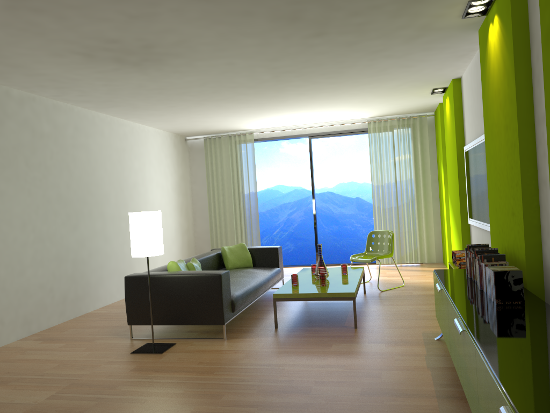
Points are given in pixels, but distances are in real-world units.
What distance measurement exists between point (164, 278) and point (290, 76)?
2577 millimetres

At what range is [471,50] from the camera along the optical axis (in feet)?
15.6

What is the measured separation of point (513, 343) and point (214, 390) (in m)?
1.99

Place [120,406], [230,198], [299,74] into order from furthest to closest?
[230,198]
[299,74]
[120,406]

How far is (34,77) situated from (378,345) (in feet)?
13.5

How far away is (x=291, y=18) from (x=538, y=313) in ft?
8.54

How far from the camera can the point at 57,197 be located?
5633mm

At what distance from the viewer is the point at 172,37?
3.85 metres

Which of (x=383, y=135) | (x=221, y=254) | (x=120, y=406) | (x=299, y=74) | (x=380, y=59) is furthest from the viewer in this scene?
(x=383, y=135)

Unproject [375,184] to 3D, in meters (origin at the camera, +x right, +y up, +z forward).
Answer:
(1.78, 0.39, 8.48)

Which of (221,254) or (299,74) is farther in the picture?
(221,254)

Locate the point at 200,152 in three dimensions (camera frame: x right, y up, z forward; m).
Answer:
(-1.47, 1.05, 9.38)

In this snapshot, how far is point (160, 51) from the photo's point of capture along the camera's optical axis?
418 centimetres

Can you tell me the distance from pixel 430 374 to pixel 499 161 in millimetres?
1693

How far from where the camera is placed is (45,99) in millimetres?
5544

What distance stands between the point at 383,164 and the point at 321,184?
6578 millimetres

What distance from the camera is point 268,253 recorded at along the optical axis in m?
6.69

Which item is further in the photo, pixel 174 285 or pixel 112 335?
pixel 112 335

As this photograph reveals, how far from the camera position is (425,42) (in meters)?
4.39

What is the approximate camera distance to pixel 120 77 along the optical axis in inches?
193

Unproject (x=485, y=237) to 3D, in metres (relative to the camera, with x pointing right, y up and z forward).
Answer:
(2.20, -0.33, 4.97)

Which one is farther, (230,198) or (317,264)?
(230,198)

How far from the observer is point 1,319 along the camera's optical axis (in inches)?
187
